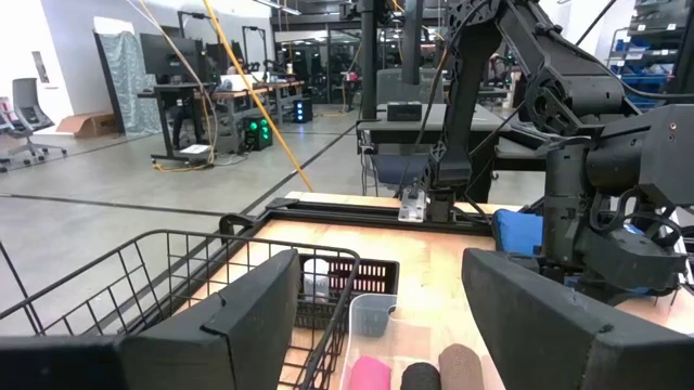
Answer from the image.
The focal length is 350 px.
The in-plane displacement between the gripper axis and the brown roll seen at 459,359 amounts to nine centimetres right and twenty centimetres down.
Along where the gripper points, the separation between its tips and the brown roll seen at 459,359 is sixteen centimetres.
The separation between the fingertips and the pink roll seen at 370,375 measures twenty-six centimetres.
